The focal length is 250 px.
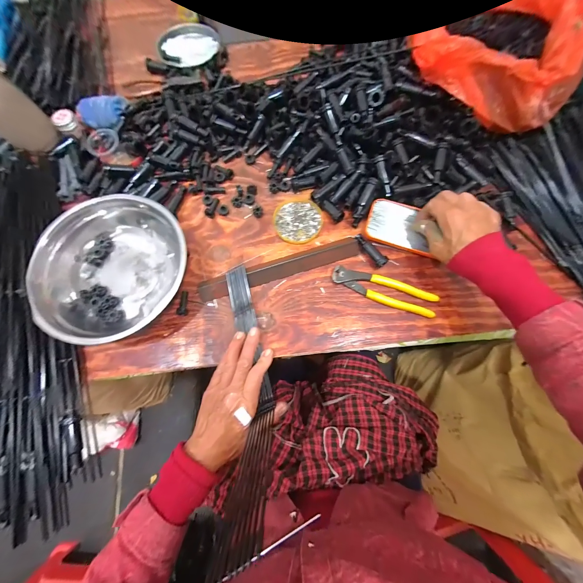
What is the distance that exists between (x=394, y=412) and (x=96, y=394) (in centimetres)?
85.2

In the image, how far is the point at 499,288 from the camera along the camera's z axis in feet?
1.000

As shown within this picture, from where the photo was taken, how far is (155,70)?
54.1 cm

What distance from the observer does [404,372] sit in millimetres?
1019

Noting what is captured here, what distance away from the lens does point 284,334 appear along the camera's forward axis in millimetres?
379

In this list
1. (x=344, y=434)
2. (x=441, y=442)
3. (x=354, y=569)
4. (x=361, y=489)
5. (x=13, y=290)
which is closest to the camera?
(x=354, y=569)

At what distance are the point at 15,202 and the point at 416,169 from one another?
644 millimetres

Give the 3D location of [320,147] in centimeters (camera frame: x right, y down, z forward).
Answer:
(5.2, -25.8, 44.1)

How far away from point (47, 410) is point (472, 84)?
0.800 metres

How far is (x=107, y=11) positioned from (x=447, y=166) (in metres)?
0.874

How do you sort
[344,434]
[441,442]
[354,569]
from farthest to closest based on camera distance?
[441,442] > [344,434] > [354,569]

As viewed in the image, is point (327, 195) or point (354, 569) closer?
point (354, 569)

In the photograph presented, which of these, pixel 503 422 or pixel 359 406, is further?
pixel 503 422

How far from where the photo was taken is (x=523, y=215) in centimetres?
43.2

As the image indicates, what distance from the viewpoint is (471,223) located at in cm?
32.3

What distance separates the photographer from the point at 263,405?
35.9cm

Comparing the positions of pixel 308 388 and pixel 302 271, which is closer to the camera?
pixel 302 271

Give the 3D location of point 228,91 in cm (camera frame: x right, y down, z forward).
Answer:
(-12.2, -38.4, 47.4)

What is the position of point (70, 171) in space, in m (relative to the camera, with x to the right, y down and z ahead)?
(-0.408, -0.222, 0.455)

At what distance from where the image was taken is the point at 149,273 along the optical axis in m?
0.411

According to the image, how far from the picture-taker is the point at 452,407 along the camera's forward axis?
29.00 inches

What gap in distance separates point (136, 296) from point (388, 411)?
0.513 meters

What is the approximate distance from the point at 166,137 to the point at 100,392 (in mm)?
767
